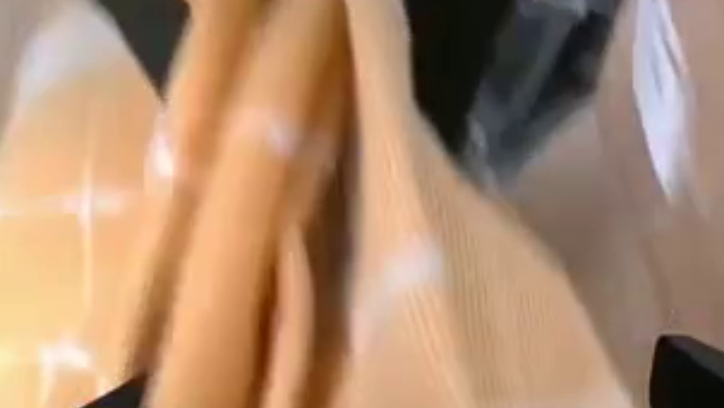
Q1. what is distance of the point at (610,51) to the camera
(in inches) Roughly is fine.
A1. 9

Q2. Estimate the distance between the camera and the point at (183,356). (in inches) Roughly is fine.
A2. 3

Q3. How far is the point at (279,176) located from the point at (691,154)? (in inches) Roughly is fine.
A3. 5

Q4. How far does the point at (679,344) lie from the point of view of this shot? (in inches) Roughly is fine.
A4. 4

